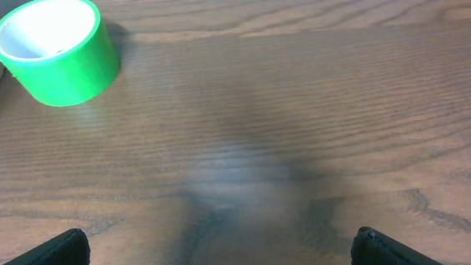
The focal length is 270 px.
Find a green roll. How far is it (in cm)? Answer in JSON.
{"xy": [50, 43], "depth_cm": 26.8}
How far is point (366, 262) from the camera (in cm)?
8.6
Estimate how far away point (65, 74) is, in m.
0.216
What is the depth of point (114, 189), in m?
0.201
